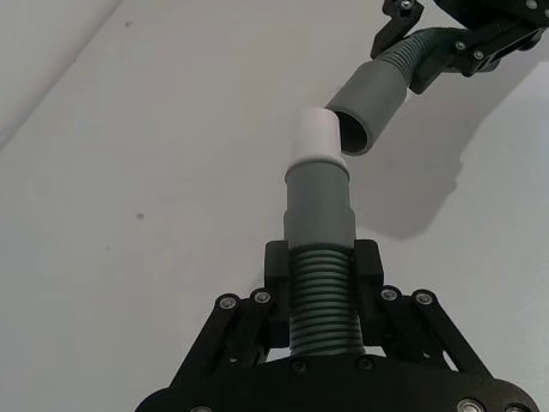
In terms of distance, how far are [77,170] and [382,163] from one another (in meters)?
0.281

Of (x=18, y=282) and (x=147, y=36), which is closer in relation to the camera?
(x=18, y=282)

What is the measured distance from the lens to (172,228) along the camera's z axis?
38.1 cm

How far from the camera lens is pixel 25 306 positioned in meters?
0.358

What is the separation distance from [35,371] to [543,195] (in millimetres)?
360

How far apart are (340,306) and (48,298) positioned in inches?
11.08

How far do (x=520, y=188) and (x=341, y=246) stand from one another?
21.9cm

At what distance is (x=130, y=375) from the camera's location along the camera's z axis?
0.305 m

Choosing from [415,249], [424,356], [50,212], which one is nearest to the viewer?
[424,356]

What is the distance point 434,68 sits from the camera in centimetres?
22.8

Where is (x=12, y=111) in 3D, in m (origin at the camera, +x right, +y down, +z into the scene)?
(-0.283, -0.102, 0.524)

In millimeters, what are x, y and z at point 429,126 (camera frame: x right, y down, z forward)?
(124, -63, 365)

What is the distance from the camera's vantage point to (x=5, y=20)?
497mm

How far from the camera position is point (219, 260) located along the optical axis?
35.1 centimetres

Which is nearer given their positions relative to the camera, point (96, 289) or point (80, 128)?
point (96, 289)

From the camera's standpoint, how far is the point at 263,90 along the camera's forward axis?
44.5 centimetres

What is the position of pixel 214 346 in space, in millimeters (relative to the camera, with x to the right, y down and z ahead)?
(-16, 38, 132)

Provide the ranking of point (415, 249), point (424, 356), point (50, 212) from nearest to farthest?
point (424, 356)
point (415, 249)
point (50, 212)

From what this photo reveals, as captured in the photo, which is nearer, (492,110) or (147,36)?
(492,110)

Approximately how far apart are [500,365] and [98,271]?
0.937 ft

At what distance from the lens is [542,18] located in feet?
0.713

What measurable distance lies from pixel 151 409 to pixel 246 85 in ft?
1.267

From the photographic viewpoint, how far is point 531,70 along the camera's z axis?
371 mm
